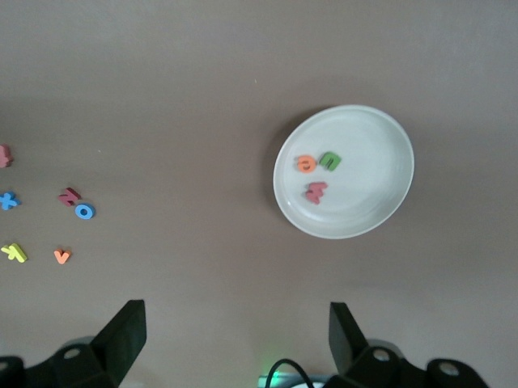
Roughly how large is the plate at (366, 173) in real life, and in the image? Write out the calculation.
True span ≈ 19.8 cm
Opposite edges: (292, 223), (394, 120)
Span in pixels = √((394 - 292)² + (223 - 120)²) = 145 px
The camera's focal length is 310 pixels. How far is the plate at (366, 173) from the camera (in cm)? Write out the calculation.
Distance from the camera = focal length × true span / span in pixels = 310 × 19.8 / 145 = 42.3 cm
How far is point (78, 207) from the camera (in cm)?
46.7
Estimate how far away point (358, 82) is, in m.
0.410
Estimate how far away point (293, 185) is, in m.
0.459
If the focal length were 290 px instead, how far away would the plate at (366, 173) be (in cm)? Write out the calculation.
Distance from the camera = focal length × true span / span in pixels = 290 × 19.8 / 145 = 39.6 cm
